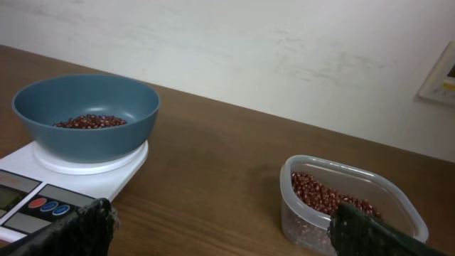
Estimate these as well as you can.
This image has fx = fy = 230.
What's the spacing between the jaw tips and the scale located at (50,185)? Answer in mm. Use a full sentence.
Right now, the scale located at (50,185) is 275 mm from the gripper tips.

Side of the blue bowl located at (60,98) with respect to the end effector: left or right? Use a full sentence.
Horizontally, the blue bowl located at (60,98) is offset from the gripper to the left.

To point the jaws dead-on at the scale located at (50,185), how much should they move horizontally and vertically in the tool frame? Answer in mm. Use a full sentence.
To center the scale located at (50,185) on the tool axis, the gripper moves 209 mm left and 104 mm down.

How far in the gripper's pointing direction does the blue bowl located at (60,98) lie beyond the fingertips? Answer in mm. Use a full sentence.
Along the gripper's pointing direction, the blue bowl located at (60,98) lies ahead of the fingertips by 254 mm.

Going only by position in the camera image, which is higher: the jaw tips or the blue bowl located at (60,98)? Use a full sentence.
In the camera image, the blue bowl located at (60,98) appears higher than the jaw tips.

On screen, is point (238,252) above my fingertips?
No.

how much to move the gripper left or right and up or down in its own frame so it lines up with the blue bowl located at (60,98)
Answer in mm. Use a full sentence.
To line the gripper up with the blue bowl located at (60,98) in its own frame, it should move 247 mm left and 31 mm down.

